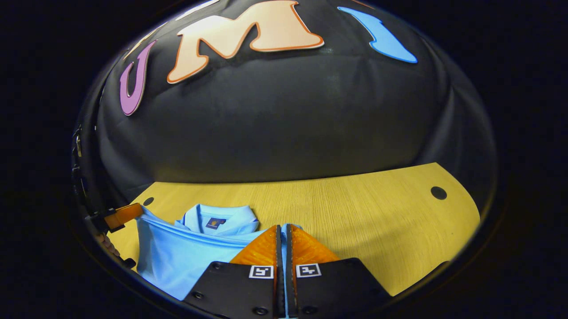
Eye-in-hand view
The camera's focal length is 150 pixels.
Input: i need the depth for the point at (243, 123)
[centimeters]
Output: Maybe 27.5cm.
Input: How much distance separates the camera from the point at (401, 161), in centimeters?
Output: About 31.0cm.
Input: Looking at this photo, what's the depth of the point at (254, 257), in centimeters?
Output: Somewhere near 7.7cm.
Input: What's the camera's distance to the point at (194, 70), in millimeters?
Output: About 198mm from the camera.
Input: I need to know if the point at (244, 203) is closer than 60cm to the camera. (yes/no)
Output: yes
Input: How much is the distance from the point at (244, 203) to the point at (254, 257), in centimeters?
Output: Best guess: 23.2cm.
